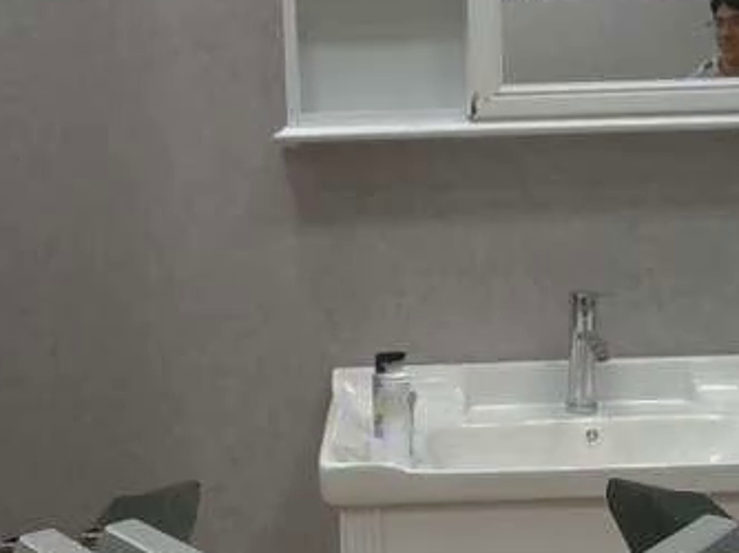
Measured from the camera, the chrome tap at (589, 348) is 1.35 m away.
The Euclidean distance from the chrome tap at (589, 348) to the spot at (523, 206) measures 0.25 m.
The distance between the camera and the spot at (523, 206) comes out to 1.42 m.
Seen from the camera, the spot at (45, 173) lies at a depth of 1.41 m.
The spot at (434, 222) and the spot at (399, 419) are 0.44 m apart.
